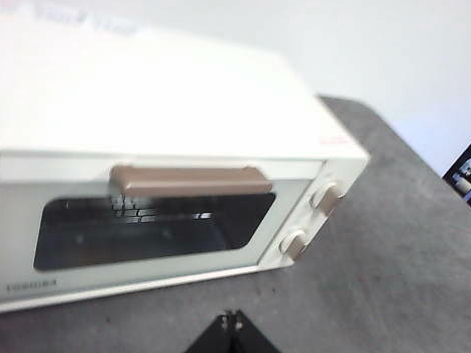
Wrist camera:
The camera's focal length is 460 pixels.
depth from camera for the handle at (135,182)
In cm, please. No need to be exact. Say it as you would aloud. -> thirty-two centimetres
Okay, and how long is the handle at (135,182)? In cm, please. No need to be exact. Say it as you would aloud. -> thirteen centimetres
